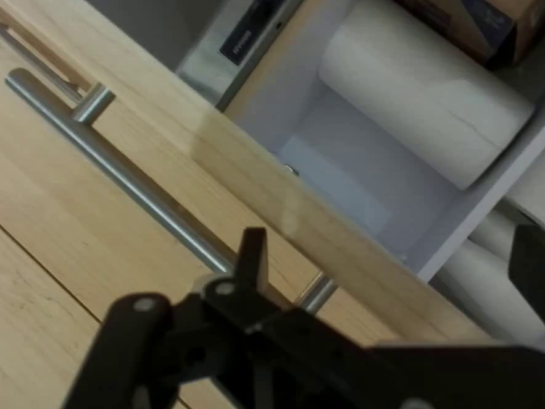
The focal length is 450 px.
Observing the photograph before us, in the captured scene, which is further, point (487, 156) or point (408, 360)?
point (487, 156)

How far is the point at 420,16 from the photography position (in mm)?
594

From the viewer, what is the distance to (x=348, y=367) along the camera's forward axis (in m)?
0.080

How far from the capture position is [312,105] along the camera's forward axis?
0.725 meters

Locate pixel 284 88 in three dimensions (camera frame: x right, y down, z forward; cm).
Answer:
(1.6, -15.0, 58.1)

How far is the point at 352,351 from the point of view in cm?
8.5

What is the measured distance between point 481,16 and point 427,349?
1.645 feet

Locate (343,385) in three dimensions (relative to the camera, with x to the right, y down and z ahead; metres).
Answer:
(0.012, 0.030, 0.075)

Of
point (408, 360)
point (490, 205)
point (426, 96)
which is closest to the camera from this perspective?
point (408, 360)

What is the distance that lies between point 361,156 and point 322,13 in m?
0.264

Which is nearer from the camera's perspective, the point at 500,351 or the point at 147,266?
the point at 500,351

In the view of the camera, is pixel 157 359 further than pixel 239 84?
No

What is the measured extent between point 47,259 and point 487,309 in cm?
56.3

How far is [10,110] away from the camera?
579 mm

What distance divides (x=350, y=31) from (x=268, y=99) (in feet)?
0.464

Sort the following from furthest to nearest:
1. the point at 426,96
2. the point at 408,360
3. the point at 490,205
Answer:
the point at 426,96 → the point at 490,205 → the point at 408,360

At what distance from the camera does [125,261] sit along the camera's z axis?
548 millimetres

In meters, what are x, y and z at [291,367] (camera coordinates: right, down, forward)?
(0.004, 0.031, 0.086)

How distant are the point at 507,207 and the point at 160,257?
0.440 m

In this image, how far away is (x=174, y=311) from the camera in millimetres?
114

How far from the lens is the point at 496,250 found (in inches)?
22.60

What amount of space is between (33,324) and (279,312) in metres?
0.591

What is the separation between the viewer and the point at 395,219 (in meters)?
0.715
